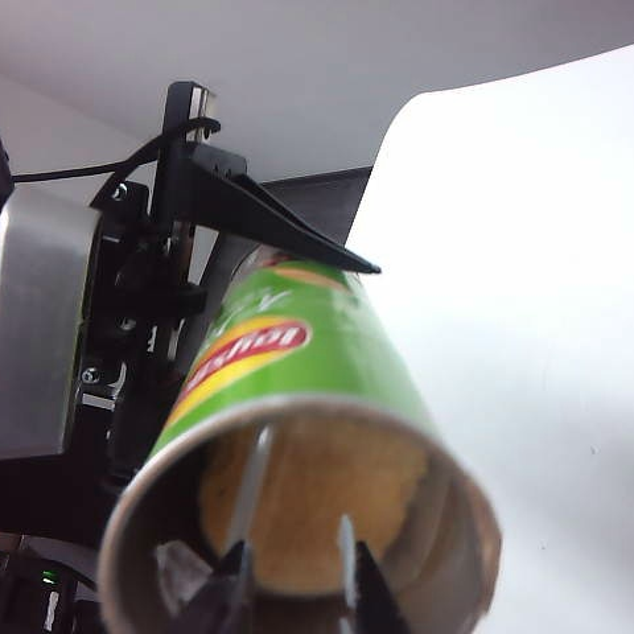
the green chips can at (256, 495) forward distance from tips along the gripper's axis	3 cm.
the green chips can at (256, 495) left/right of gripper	Left.
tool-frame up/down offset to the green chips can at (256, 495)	Down 2 cm.
